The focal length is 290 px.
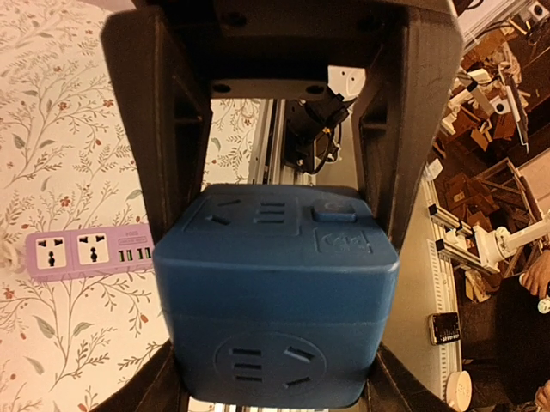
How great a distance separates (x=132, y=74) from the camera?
0.066 m

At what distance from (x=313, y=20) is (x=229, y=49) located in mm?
35

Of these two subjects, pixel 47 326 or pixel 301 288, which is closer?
pixel 301 288

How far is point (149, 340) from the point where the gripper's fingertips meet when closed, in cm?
26.5

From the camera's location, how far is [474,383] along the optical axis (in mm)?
650

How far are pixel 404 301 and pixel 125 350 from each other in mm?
510

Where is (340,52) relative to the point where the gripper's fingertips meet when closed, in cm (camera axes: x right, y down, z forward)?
(2.4, -10.6, 0.2)

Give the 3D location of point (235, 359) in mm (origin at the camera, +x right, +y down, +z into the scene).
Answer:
(-10, 43, 71)

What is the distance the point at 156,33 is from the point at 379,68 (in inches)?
2.68

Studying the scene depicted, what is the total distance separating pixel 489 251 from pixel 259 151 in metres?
0.841

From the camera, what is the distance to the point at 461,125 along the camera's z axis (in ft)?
11.585

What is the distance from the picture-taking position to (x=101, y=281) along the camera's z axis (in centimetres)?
29.3

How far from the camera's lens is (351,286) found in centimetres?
6.0

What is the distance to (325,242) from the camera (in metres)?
0.070

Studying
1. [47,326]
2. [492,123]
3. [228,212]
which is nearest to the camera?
[228,212]

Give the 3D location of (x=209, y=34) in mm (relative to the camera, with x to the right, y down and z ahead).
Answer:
(-20, -52, 80)

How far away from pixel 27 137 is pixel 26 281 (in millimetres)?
200

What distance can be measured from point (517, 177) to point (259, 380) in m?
3.498

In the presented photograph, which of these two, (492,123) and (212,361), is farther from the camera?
(492,123)

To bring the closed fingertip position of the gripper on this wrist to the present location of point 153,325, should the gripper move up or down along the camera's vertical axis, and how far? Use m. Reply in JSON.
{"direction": "down", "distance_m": 0.092}

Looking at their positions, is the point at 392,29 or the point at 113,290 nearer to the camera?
the point at 392,29

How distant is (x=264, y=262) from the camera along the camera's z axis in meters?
0.062

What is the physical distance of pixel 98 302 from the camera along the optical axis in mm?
280

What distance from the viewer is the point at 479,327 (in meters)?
0.736

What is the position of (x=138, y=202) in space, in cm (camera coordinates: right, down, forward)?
(-17.6, 0.2, 36.0)

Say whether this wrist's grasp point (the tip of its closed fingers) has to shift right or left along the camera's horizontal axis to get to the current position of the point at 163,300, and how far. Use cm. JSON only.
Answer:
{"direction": "left", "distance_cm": 2.7}

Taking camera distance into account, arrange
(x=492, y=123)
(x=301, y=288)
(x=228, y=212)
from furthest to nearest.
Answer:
(x=492, y=123) → (x=228, y=212) → (x=301, y=288)
